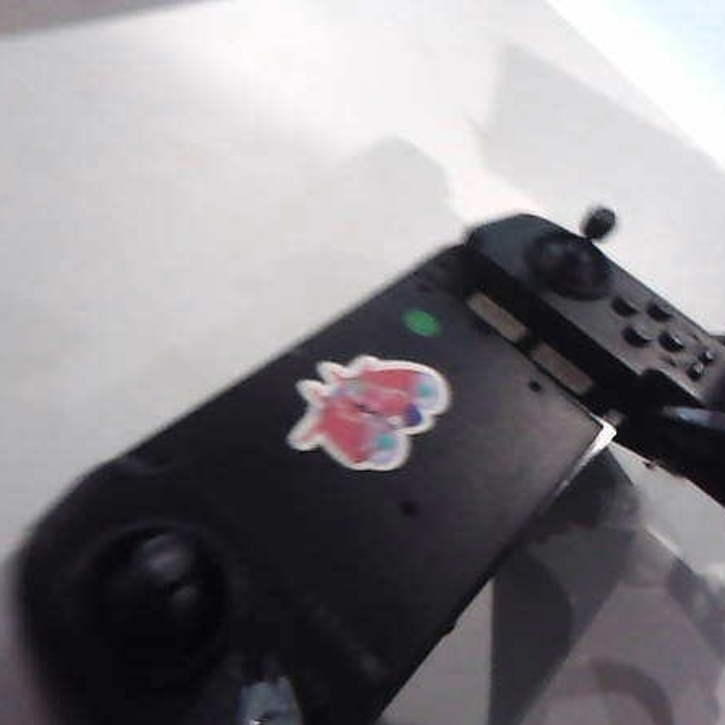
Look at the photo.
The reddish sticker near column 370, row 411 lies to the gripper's right.
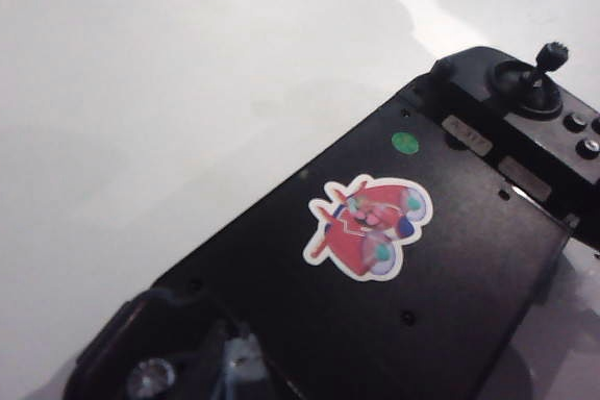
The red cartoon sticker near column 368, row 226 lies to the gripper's right.
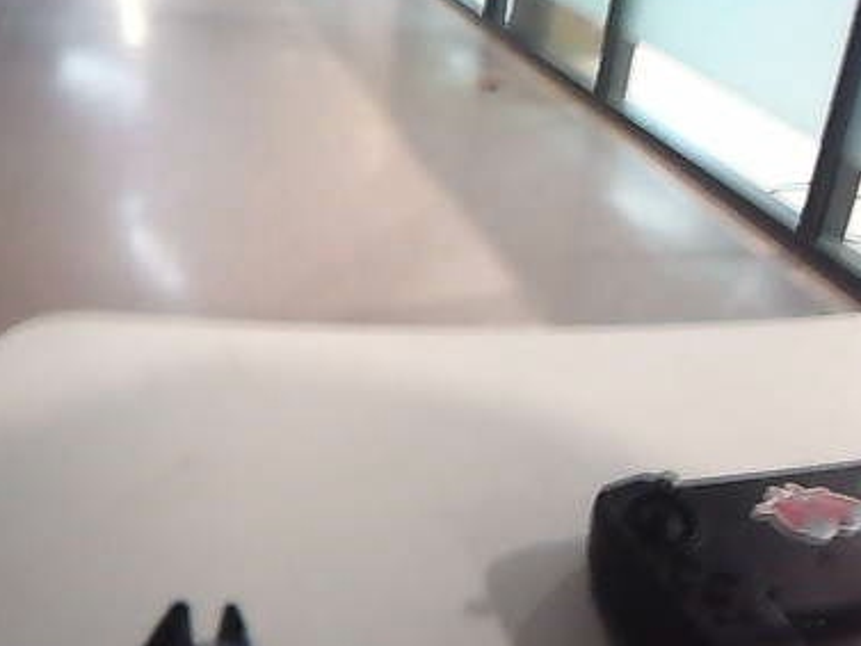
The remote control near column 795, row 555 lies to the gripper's right.
